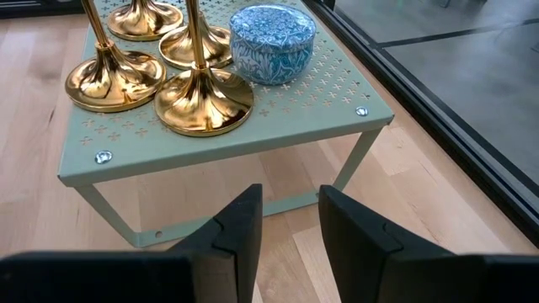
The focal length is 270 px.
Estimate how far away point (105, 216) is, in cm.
19.8
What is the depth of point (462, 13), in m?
2.677
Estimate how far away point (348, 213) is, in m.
0.078
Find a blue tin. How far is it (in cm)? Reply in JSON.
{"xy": [271, 44], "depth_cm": 17.8}
